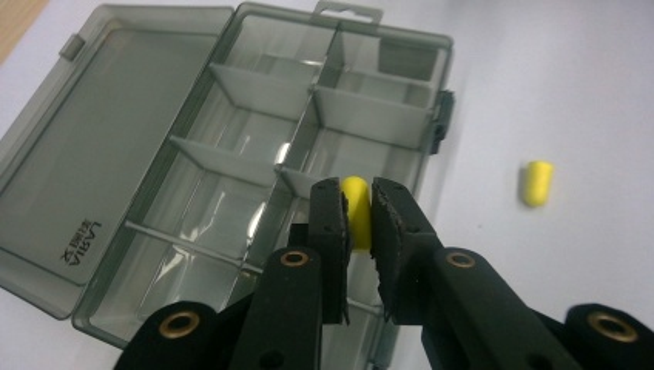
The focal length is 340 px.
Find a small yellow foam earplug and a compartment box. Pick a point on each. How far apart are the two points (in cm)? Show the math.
Small yellow foam earplug: pixel (537, 181), depth ≈ 17.6 cm
Compartment box: pixel (205, 107), depth ≈ 19.4 cm
Difference across the image ≈ 18.7 cm
Depth difference = 19.4 − 17.6 = 1.8 cm
Distance = √(difference across the image² + depth difference²) = √(18.7² + 1.8²) = 18.8 cm
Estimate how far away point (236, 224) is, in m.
0.19
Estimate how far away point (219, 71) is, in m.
0.19
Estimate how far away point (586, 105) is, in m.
0.20
